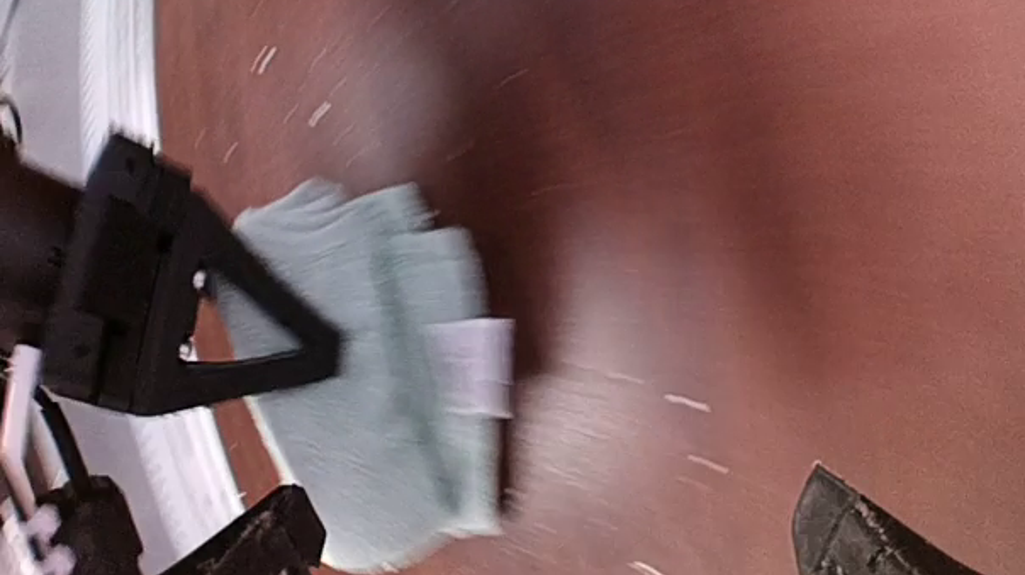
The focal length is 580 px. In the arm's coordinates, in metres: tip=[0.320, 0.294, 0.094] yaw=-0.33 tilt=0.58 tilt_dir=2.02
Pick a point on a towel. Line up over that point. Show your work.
Towel: pixel (397, 472)
Where the gripper would land: (678, 387)
Offset right in the picture ≈ -0.087 m
Offset up in the picture ≈ -0.032 m
Picture right, in the arm's axes = (cos(yaw), sin(yaw)) = (cos(-0.33), sin(-0.33)) = (0.946, -0.324)
Picture up, in the arm's axes = (-sin(yaw), cos(yaw)) = (0.324, 0.946)
Move = offset right * picture right + offset up * picture up = -0.087 * (0.946, -0.324) + (-0.032) * (0.324, 0.946) = (-0.093, -0.002) m
New position = tip + move = (0.320, 0.294) + (-0.093, -0.002) = (0.227, 0.292) m
Length of the move = sqrt((-0.093)^2 + (-0.002)^2) = 0.093 m
Lined up before moving (within 0.02 m)? 0.093 >= 0.02, so no
